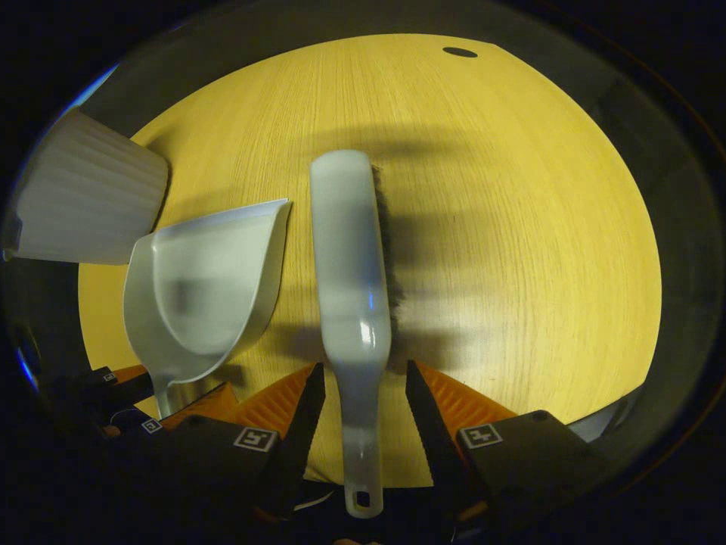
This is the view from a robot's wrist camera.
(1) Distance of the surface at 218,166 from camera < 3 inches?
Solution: no
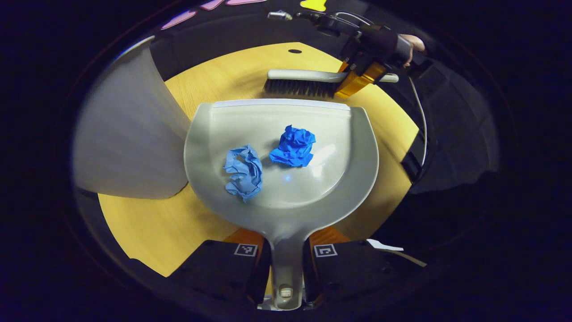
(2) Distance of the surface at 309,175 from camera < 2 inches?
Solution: no
